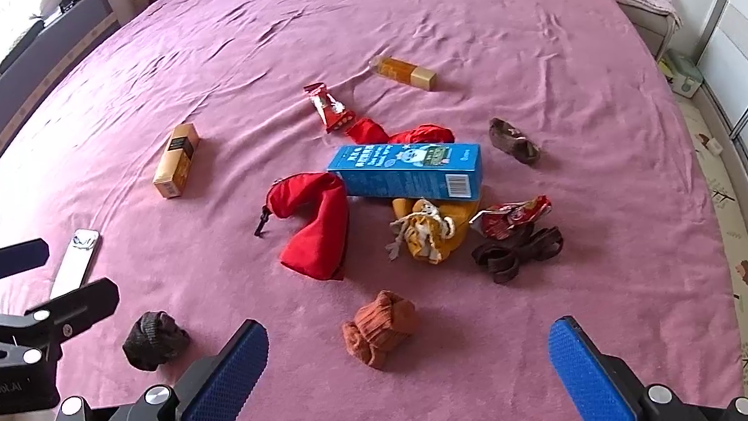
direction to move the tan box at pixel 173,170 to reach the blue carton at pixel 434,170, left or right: right
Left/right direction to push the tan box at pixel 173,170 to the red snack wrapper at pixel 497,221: right.
